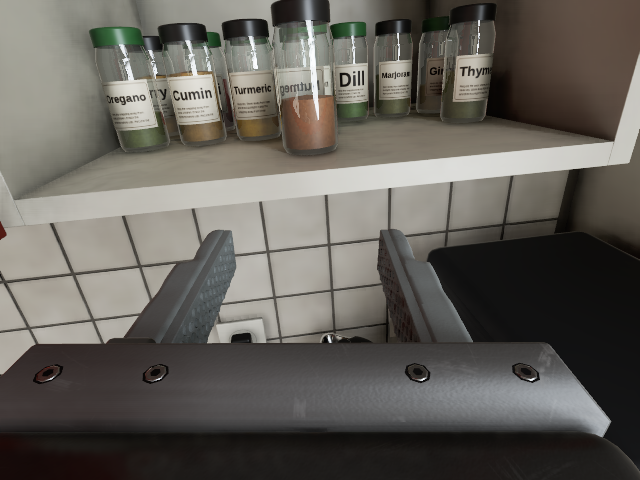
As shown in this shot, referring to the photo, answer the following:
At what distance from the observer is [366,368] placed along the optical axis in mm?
70

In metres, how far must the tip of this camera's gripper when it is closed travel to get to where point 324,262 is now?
0.459

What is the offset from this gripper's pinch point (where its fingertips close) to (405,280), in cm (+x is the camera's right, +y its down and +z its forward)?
(3.5, 1.0, -4.2)

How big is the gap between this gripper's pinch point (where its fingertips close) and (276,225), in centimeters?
42.4

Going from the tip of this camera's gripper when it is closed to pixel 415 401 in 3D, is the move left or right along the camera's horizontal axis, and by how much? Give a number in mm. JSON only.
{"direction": "right", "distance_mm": 23}

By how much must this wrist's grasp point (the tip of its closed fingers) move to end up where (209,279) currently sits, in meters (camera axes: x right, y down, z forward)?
(-0.033, 0.010, -0.038)

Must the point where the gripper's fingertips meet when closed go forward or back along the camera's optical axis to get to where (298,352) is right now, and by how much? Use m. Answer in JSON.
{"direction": "back", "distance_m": 0.090}

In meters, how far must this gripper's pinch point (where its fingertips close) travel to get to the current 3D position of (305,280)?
0.473

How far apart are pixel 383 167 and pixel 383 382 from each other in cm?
17.2

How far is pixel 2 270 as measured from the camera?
0.558m

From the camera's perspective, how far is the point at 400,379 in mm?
67

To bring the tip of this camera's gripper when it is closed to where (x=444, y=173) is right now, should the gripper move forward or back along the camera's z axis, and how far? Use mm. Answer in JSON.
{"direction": "forward", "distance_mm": 63}

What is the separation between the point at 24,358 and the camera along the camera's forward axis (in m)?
0.073

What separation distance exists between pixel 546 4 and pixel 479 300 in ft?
0.961

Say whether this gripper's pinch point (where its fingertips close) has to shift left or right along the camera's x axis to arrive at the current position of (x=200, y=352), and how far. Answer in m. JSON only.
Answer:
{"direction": "left", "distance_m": 0.018}

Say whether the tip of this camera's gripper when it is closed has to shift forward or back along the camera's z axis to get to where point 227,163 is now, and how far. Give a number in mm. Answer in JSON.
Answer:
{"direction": "forward", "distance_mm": 86}

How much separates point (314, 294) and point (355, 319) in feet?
0.330

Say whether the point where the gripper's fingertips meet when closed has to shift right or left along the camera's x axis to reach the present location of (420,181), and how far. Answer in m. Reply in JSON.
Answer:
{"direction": "right", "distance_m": 0.070}

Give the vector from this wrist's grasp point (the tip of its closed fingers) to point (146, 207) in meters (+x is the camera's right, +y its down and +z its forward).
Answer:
(-0.097, -0.023, 0.050)

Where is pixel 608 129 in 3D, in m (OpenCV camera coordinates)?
(0.189, -0.073, 0.235)
